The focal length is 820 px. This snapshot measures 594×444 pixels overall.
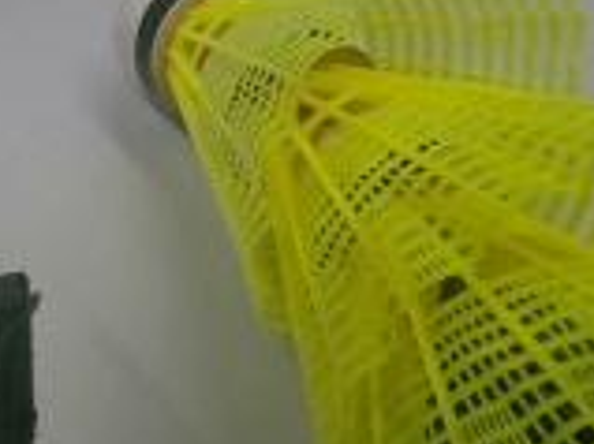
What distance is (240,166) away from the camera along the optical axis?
110 mm

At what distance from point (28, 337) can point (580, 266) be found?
6.1 centimetres

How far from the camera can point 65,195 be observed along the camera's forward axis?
15.0 centimetres

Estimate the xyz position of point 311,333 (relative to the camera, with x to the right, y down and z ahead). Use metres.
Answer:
(0.002, 0.014, 0.100)

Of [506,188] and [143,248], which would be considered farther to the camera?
[143,248]

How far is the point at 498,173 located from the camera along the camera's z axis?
0.100 meters

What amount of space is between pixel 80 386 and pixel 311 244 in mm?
52

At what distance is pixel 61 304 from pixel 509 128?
0.252 feet

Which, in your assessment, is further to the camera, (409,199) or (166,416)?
(166,416)

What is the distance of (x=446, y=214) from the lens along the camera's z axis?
94mm

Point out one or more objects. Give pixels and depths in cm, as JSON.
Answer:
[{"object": "netted skirt", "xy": [528, 374], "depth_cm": 7.8}]

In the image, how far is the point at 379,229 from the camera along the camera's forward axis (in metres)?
0.093

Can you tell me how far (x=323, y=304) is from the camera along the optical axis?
0.096m

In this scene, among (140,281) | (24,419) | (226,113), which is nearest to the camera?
(24,419)

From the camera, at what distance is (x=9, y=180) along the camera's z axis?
0.496 feet

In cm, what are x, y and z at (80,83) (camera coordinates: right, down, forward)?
(-4.6, -2.9, 16.9)

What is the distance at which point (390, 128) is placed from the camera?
10.2 centimetres

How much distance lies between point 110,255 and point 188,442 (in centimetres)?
3.8
